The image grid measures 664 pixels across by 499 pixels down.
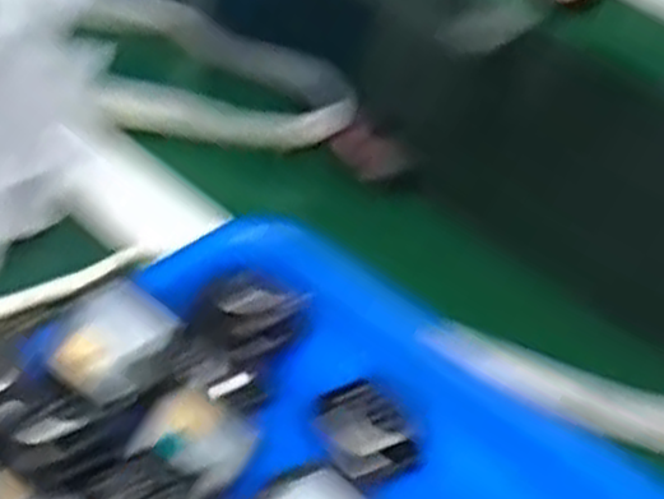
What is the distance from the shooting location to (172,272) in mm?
409

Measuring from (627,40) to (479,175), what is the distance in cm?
20.5

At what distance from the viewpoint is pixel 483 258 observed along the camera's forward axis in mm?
1147

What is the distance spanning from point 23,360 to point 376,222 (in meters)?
0.790

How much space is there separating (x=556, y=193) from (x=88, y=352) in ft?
2.696

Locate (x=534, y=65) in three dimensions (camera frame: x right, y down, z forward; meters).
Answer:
(0.214, -0.194, 1.087)

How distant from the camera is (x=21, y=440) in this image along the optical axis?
1.130 ft

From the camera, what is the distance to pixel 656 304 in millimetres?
1108

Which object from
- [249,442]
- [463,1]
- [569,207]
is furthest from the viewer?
[569,207]

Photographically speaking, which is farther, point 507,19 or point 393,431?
point 507,19

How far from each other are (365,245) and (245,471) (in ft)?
2.584

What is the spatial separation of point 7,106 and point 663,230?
0.862 metres

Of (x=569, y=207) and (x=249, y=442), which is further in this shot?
(x=569, y=207)

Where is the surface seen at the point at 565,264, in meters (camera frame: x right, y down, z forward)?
(0.259, 0.017, 1.134)

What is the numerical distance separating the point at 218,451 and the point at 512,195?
31.85 inches

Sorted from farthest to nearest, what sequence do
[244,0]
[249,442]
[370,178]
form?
[244,0] → [370,178] → [249,442]

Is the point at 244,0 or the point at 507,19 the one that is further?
the point at 244,0

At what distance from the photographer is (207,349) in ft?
1.282

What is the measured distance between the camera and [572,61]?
42.59 inches

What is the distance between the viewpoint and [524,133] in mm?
1112

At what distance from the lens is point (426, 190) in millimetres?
1126

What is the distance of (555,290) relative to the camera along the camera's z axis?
3.742ft

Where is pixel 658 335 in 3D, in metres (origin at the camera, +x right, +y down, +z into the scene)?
(0.353, 0.092, 1.105)
